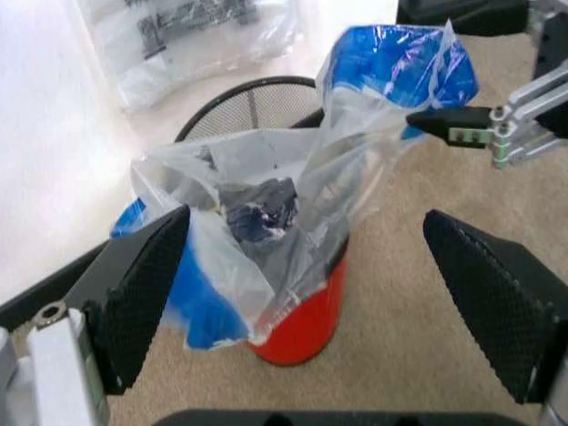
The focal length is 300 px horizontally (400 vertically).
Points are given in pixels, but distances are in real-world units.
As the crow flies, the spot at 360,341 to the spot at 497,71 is 29.9 in.
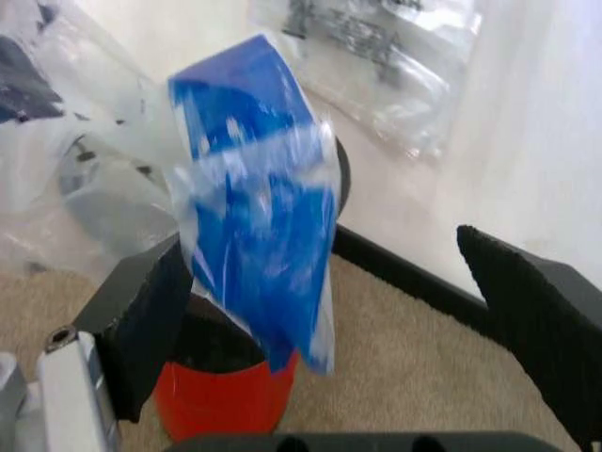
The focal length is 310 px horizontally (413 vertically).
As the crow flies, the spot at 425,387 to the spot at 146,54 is 28.0 in.
